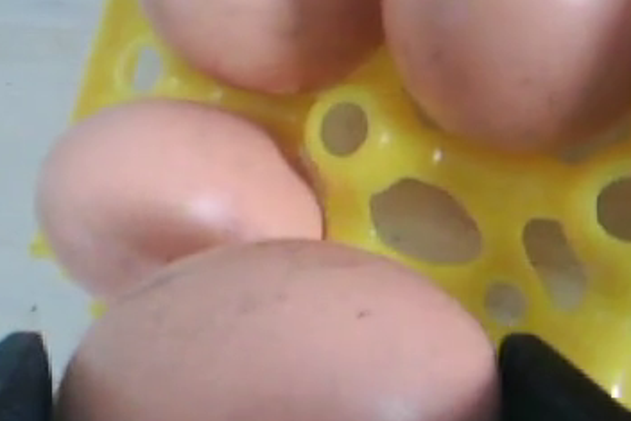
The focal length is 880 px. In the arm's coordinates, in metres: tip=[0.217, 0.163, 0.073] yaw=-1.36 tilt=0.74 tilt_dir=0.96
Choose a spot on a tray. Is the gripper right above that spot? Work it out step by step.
Tray: at (515, 217)
Spot straight below the gripper: (274, 394)
Offset right in the picture ≈ 0.024 m
Offset up in the picture ≈ 0.027 m
Picture right, in the arm's axes = (cos(yaw), sin(yaw)) = (cos(-1.36), sin(-1.36)) = (0.209, -0.978)
Picture up, in the arm's axes = (-sin(yaw), cos(yaw)) = (0.978, 0.209)
Move = offset right · picture right + offset up · picture up = 0.024 · (0.209, -0.978) + 0.027 · (0.978, 0.209) = (0.031, -0.018) m
Target = tip + move = (0.217, 0.163) + (0.031, -0.018) = (0.248, 0.145) m
Length of the move = √(0.031² + (-0.018)²) = 0.036 m
Lined up (within 0.02 m)? 0.036 ≥ 0.02, so no
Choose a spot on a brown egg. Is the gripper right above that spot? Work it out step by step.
Brown egg: at (278, 378)
Spot straight below the gripper: (274, 394)
Offset right in the picture ≈ 0.013 m
Offset up in the picture ≈ 0.004 m
Picture right, in the arm's axes = (cos(yaw), sin(yaw)) = (cos(-1.36), sin(-1.36)) = (0.209, -0.978)
Picture up, in the arm's axes = (-sin(yaw), cos(yaw)) = (0.978, 0.209)
Move = offset right · picture right + offset up · picture up = 0.013 · (0.209, -0.978) + 0.004 · (0.978, 0.209) = (0.007, -0.012) m
Target = tip + move = (0.217, 0.163) + (0.007, -0.012) = (0.224, 0.151) m
Length of the move = √(0.007² + (-0.012)²) = 0.014 m
Lined up (within 0.02 m)? 0.014 < 0.02, so yes
